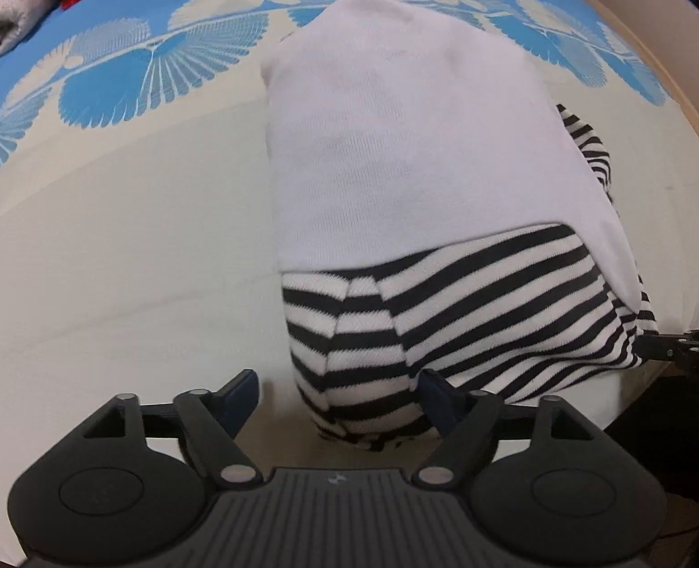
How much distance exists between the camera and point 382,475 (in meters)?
0.060

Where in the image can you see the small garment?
(407, 155)

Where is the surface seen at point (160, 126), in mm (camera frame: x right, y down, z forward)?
(-162, -138, 235)

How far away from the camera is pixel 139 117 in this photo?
23.7 cm

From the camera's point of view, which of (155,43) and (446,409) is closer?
(446,409)

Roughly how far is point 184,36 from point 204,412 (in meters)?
0.411

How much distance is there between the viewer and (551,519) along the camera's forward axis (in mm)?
41

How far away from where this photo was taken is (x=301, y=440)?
180 mm

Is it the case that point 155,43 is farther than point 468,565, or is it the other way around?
point 155,43

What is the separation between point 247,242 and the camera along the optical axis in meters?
0.212

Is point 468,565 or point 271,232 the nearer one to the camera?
point 468,565

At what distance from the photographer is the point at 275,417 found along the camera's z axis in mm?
182

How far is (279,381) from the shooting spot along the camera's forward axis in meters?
0.188

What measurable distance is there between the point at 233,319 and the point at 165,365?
54 mm

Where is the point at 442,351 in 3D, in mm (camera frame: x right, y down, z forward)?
(45, 32, 155)

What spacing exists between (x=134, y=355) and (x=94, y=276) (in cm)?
7.0

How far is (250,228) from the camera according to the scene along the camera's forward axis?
216 mm

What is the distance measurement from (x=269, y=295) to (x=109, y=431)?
13.7cm
